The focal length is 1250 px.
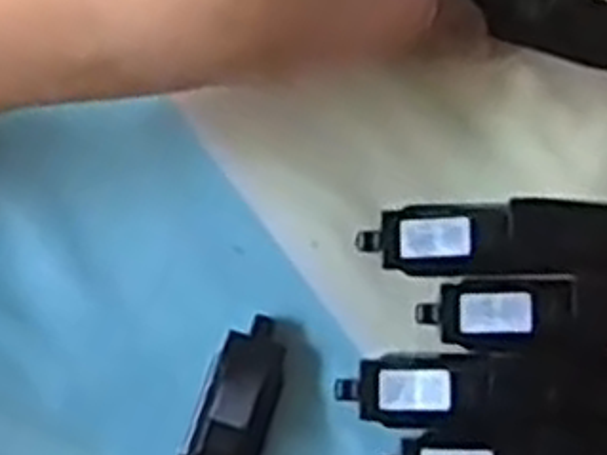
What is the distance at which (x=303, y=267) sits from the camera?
341 mm

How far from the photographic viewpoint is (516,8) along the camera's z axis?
0.339 metres

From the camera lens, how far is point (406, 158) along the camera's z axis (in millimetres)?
346

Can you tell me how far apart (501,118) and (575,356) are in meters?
0.069

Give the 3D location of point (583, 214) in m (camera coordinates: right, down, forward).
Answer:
(0.074, -0.004, 0.328)

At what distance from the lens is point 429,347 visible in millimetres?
334

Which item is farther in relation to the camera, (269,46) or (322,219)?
(322,219)

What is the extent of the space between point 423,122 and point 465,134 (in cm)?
1.2

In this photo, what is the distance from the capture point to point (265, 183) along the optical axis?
1.129 feet

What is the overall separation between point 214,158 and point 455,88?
7.0 cm

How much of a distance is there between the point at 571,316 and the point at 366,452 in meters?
0.064

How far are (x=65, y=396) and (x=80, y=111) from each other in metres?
0.076

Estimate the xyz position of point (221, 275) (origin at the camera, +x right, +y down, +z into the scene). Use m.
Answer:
(-0.022, 0.013, 0.340)

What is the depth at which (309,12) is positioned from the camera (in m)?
0.285

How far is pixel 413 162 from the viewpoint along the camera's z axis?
346 mm

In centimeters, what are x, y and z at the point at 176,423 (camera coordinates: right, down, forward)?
(-3.4, 5.1, 33.5)

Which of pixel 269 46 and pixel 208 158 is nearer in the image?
pixel 269 46

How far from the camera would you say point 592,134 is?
34.6cm

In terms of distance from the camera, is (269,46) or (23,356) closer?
(269,46)

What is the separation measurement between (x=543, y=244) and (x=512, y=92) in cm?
4.8

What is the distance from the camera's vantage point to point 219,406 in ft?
1.058
